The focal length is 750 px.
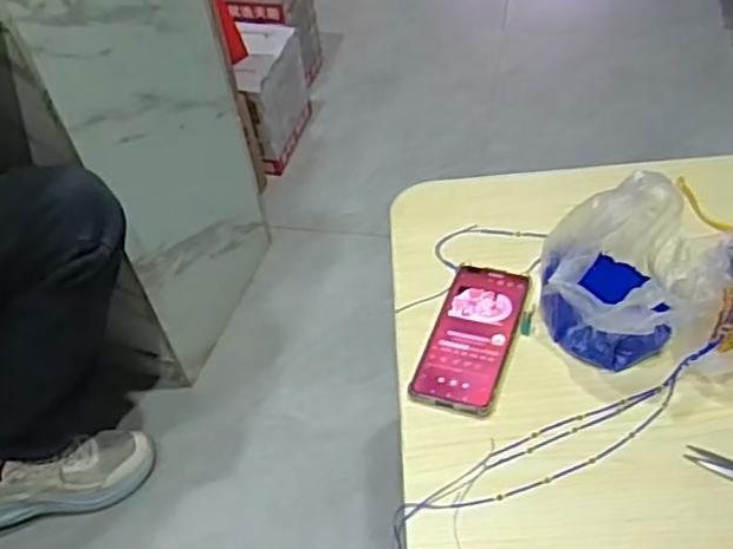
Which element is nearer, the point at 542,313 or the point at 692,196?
the point at 542,313

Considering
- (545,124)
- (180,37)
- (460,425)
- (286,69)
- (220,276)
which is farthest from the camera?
(545,124)

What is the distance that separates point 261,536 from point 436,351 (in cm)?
60.1

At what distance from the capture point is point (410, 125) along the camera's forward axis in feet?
5.774

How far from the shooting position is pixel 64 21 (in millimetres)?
885

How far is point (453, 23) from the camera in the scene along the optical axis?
195.6 centimetres

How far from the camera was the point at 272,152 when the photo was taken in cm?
160.9

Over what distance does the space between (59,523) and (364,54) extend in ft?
3.970

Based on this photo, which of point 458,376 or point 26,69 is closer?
point 458,376

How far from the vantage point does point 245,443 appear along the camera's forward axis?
124.0 centimetres

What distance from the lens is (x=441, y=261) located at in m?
0.769

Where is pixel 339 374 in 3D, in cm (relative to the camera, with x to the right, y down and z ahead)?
(-4.5, 17.9, 131.3)

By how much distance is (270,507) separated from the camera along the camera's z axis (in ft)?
3.804

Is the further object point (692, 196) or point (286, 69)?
point (286, 69)

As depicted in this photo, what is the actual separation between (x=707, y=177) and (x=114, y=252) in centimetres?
69.6

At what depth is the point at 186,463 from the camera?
1.217m

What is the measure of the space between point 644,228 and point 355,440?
68.3cm

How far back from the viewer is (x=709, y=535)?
1.772ft

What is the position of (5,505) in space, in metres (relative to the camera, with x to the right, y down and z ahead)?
(-0.531, 0.345, 1.125)

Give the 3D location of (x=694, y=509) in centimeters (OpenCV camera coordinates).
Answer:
(26.2, 18.7, 56.0)

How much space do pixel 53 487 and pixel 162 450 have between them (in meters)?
0.171

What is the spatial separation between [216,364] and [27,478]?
14.02 inches

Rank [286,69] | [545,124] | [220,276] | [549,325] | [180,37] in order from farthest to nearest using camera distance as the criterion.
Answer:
1. [545,124]
2. [286,69]
3. [220,276]
4. [180,37]
5. [549,325]
